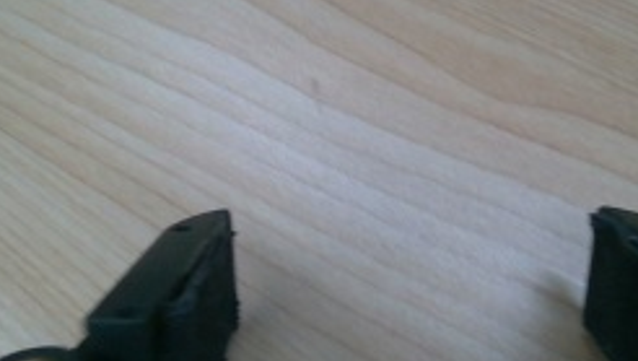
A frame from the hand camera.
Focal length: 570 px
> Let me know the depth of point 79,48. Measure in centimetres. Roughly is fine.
15 cm
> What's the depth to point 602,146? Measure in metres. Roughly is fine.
0.12 m
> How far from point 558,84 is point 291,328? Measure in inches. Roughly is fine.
3 in
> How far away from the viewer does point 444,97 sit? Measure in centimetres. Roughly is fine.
13 cm
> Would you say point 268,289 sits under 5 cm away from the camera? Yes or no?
No
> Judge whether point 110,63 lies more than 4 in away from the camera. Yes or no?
Yes
